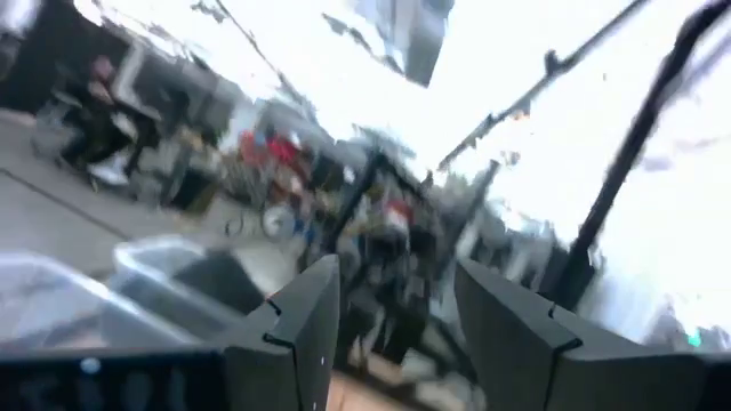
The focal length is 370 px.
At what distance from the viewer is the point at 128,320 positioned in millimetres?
422

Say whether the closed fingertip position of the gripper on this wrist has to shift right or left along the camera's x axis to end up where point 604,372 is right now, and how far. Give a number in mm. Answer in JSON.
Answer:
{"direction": "right", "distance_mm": 23}

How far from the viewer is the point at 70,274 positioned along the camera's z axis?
425 mm

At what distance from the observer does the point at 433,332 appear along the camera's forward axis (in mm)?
1158

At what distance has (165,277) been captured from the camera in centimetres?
52.8

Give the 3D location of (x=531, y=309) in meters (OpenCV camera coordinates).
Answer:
(0.033, 0.020, 0.074)

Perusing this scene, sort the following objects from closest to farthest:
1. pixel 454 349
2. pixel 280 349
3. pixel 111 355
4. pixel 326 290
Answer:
pixel 111 355
pixel 280 349
pixel 326 290
pixel 454 349

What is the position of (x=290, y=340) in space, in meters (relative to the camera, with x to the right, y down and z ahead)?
(-0.012, 0.021, 0.059)

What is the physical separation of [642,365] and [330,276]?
0.061 m

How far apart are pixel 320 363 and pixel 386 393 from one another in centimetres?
82.4

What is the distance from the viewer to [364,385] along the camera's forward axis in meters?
0.804

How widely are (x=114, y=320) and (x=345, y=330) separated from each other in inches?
21.02

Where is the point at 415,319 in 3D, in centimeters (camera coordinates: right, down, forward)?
(14.4, 34.0, 114.3)

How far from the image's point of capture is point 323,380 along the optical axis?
0.268 feet

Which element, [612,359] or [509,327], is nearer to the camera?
[612,359]

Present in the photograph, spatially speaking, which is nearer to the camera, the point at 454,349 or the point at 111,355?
the point at 111,355

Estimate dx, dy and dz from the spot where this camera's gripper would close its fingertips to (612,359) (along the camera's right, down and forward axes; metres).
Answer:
(0.024, 0.002, -0.058)

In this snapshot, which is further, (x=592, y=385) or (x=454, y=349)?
(x=454, y=349)

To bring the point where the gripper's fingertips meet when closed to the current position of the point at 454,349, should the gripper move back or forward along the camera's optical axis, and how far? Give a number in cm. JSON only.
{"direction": "forward", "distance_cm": 100.7}

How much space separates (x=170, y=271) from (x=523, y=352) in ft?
1.953

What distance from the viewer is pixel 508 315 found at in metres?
0.075

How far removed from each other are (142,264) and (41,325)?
134 mm

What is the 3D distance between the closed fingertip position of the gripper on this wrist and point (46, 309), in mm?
503

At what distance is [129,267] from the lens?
516 mm

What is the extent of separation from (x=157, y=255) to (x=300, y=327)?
62.2cm

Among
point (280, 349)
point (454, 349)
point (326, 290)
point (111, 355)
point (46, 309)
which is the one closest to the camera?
point (111, 355)

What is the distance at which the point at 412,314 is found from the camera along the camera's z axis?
1.142 m
